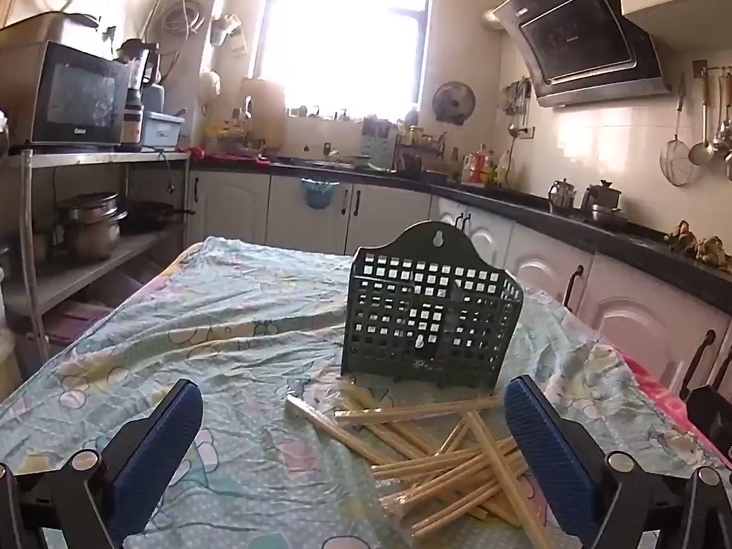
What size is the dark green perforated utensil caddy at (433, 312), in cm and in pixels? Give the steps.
True span ~ 17.3 cm
Endpoints: (425, 380), (444, 223)
Span in the image = sqrt((444 - 425)**2 + (380 - 223)**2) = 158 px
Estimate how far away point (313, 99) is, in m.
2.185
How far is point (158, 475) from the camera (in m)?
0.074
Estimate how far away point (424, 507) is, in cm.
21.3
